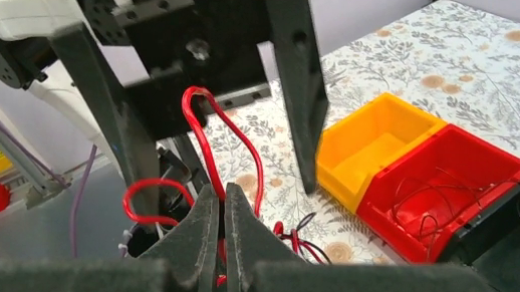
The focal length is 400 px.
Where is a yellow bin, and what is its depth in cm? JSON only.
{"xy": [363, 142], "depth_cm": 66.1}
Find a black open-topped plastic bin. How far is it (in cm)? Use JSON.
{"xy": [502, 243], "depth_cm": 48.0}
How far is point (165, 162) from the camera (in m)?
0.581
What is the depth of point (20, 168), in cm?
82.4
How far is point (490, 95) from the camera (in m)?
0.672
